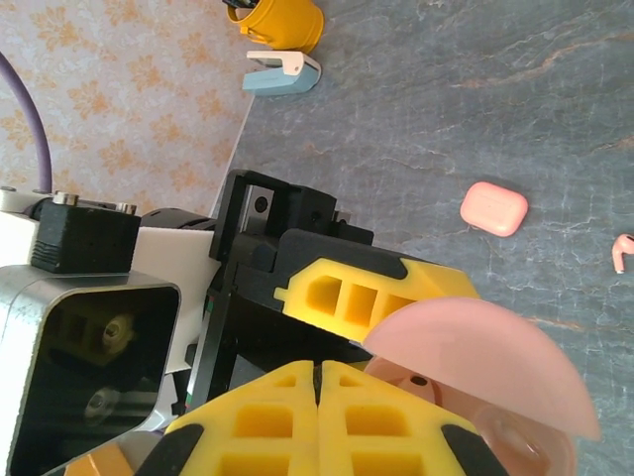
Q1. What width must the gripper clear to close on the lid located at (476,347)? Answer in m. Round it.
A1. I'd put it at 0.02 m.

